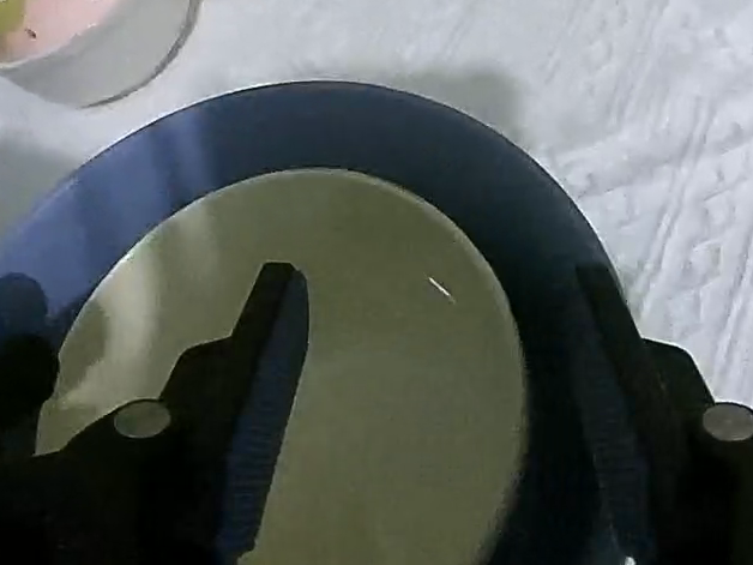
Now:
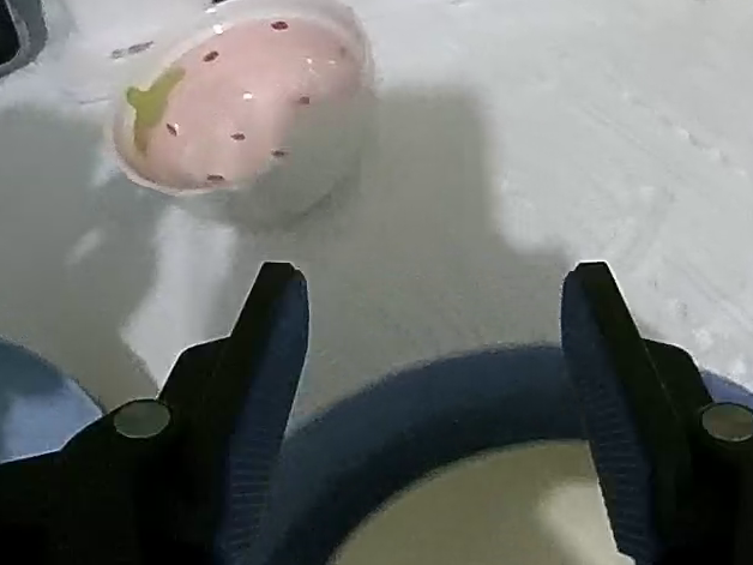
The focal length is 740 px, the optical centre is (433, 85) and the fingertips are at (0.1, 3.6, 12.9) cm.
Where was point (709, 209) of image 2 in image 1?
[516, 16]
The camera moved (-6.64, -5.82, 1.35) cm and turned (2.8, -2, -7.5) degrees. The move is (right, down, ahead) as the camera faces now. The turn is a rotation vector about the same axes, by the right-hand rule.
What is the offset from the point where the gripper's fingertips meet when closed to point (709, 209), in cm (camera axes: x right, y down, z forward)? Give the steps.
In image 1: (516, 16)
Lens distortion: too large to triangulate
Depth by eye ≈ 28.4 cm
Right of the camera ≈ 11.2 cm
Down from the camera ≈ 5.0 cm
Offset = (right, down, depth) − fingertips = (11.2, 5.0, 28.4) − (0.1, 3.6, 12.9) = (11.1, 1.4, 15.5) cm
Between the fingers? no
